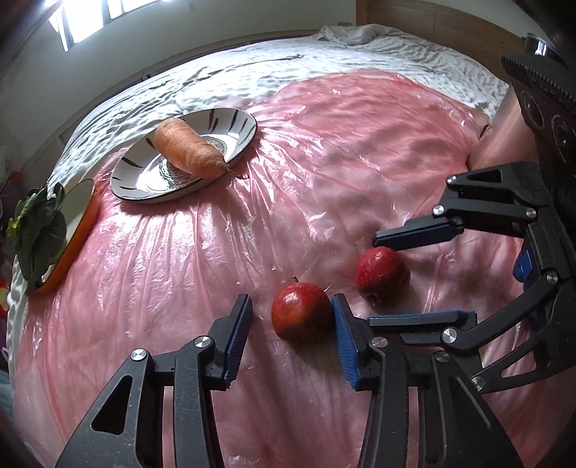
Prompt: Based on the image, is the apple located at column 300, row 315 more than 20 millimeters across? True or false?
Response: True.

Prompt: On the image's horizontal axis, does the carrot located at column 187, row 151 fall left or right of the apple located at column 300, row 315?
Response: Left.

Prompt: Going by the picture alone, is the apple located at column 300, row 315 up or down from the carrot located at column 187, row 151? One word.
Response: Down.

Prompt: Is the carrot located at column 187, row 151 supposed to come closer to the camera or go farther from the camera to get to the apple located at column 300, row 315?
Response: Closer.

